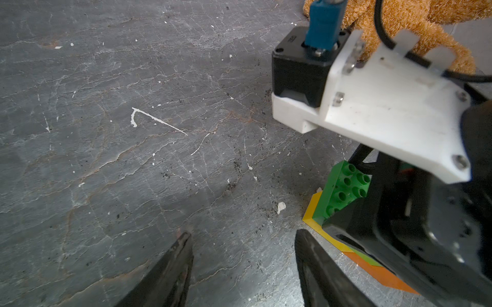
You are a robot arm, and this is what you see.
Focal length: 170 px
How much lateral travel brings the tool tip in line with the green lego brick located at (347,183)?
9.8 centimetres to the right

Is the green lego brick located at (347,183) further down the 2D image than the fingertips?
No

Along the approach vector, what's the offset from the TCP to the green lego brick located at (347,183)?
Approx. 7.1 centimetres

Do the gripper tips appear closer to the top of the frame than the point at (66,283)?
Yes

